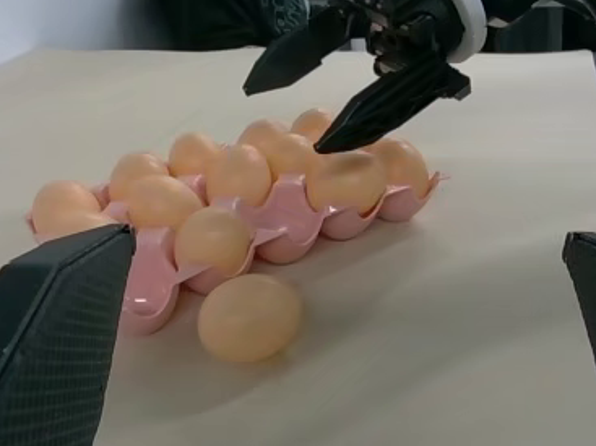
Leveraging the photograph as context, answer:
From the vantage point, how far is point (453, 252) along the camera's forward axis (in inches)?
14.79

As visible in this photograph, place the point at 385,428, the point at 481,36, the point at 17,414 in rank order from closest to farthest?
the point at 17,414, the point at 385,428, the point at 481,36

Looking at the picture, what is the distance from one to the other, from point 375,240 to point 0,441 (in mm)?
342

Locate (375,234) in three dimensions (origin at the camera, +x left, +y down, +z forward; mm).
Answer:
(-49, 7, 400)

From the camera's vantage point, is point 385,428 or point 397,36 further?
point 397,36

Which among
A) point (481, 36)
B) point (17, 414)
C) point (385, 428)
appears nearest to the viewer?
point (17, 414)

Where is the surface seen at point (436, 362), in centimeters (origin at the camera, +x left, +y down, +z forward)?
(-6.2, 6.2, 28.8)

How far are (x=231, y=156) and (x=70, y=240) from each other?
0.28 meters

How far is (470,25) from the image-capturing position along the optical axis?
32.0 cm

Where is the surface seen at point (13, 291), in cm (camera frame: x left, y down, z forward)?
(3.2, 0.8, 7.4)

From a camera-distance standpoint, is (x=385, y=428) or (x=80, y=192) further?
(x=80, y=192)

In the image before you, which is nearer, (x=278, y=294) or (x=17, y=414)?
(x=17, y=414)

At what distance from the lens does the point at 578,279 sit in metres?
0.10

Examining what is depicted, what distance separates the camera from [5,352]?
0.06m

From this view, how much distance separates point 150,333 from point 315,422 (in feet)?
0.33

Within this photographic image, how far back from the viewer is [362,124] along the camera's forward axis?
13.08 inches

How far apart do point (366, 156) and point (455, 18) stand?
0.290 ft

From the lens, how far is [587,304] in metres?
0.10

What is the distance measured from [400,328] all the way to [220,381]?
0.298 ft

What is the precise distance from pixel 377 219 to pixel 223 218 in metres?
0.12

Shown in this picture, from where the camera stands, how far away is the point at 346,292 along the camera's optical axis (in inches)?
13.71

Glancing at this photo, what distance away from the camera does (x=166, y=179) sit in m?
0.36

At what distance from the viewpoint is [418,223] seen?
1.335 feet
